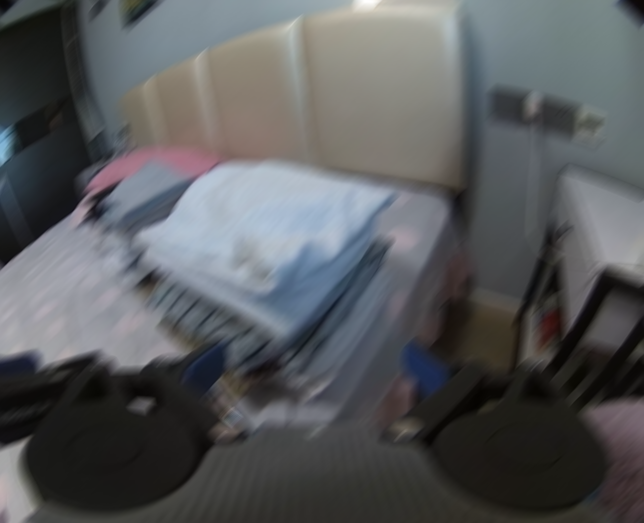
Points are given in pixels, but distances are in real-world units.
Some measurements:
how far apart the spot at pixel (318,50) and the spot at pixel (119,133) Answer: around 174.3 centimeters
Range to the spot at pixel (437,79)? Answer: around 59.6 centimeters
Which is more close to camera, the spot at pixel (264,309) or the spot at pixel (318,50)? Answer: the spot at pixel (264,309)
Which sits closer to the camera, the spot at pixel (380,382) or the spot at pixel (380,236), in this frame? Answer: the spot at pixel (380,382)
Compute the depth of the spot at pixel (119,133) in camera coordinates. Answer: around 164.7 centimeters
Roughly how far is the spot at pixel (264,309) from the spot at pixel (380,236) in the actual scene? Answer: around 41.6 centimeters
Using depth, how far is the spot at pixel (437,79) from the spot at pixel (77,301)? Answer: around 107.6 centimeters
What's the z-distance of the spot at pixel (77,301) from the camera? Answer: around 59.8 centimeters
